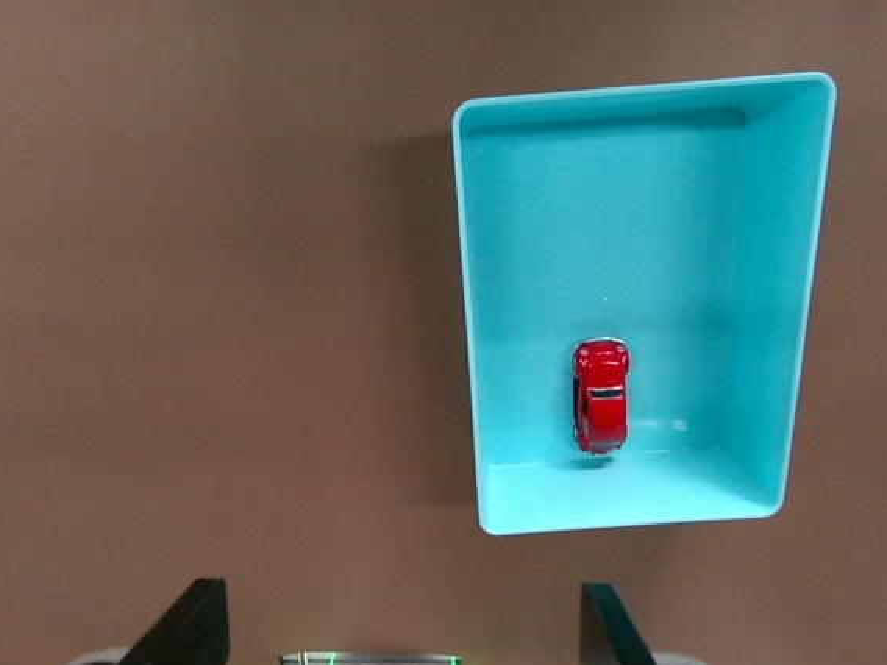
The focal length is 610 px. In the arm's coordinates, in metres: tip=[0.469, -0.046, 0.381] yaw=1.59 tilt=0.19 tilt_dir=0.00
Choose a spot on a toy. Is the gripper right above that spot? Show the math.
Toy: at (602, 392)
Spot straight below the gripper: (432, 312)
Offset right in the image: about 0.141 m
Offset up in the image: about -0.060 m
Image right, in the arm's axes = (cos(yaw), sin(yaw)) = (cos(1.59), sin(1.59)) = (-0.019, 1.000)
Image up, in the arm's axes = (-sin(yaw), cos(yaw)) = (-1.000, -0.019)
Move = offset right * image right + offset up * image up = 0.141 * (-0.019, 1.000) + (-0.060) * (-1.000, -0.019) = (0.057, 0.142) m
Goal = tip + move = (0.469, -0.046) + (0.057, 0.142) = (0.526, 0.096) m
Length of the move = sqrt(0.057^2 + 0.142^2) = 0.153 m
Lined up (within 0.02 m)? 0.153 >= 0.02, so no
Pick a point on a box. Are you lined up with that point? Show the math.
Box: at (648, 219)
Spot straight below the gripper: (432, 312)
Offset right in the image: about 0.179 m
Offset up in the image: about 0.079 m
Image right, in the arm's axes = (cos(yaw), sin(yaw)) = (cos(1.59), sin(1.59)) = (-0.019, 1.000)
Image up, in the arm's axes = (-sin(yaw), cos(yaw)) = (-1.000, -0.019)
Move = offset right * image right + offset up * image up = 0.179 * (-0.019, 1.000) + 0.079 * (-1.000, -0.019) = (-0.082, 0.177) m
Goal = tip + move = (0.469, -0.046) + (-0.082, 0.177) = (0.387, 0.131) m
Length of the move = sqrt((-0.082)^2 + 0.177^2) = 0.195 m
Lined up (within 0.02 m)? 0.195 >= 0.02, so no
